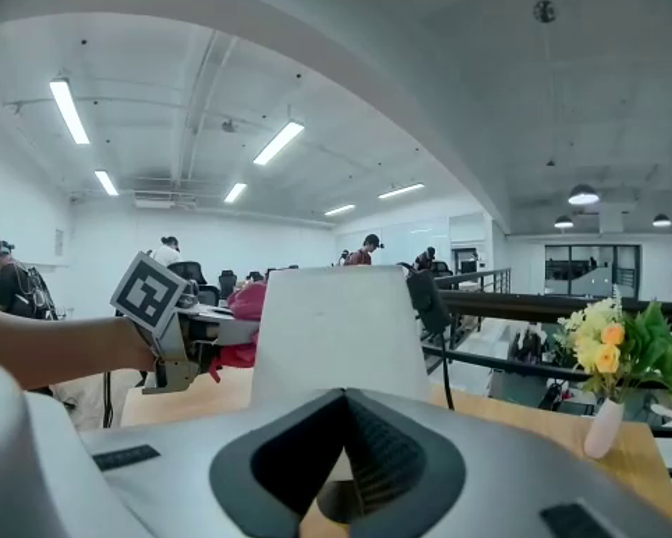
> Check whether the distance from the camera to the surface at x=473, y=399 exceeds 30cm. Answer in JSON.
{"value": true}
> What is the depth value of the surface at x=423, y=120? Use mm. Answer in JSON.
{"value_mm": 1263}
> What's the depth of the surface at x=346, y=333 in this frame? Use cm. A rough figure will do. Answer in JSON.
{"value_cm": 17}
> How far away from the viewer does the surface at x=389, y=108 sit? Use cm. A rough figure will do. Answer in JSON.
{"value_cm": 117}
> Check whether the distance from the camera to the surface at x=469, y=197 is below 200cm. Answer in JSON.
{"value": false}
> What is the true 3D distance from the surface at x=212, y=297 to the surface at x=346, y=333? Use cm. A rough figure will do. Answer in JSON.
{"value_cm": 154}
